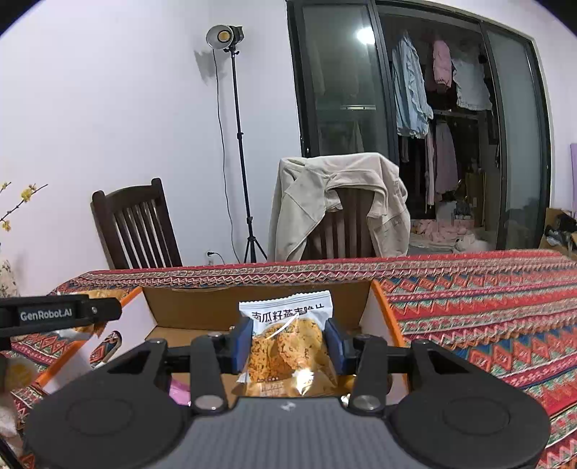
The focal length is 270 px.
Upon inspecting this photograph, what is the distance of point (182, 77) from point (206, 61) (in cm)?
37.2

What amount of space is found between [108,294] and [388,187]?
1.004 metres

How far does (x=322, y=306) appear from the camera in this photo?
161mm

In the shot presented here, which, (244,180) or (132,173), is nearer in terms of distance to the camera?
(132,173)

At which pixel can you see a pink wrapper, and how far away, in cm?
(179, 391), 22.0 cm

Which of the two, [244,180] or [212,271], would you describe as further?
[244,180]

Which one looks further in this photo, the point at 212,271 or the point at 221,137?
the point at 221,137

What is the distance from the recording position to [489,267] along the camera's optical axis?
0.449 meters

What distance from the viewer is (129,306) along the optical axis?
0.319m

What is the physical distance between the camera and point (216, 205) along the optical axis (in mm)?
1607

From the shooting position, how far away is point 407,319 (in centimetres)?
34.2

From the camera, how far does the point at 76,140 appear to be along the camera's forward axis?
57.9cm

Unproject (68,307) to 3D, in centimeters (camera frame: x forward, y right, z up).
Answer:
(11.2, -12.6, -2.7)

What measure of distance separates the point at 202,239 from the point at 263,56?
4.289 feet

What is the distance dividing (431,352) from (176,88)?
5.132ft

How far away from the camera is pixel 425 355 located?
0.248 feet

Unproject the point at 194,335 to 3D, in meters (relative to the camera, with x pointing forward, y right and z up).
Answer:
(0.351, -0.134, -0.105)

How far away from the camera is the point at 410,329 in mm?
317
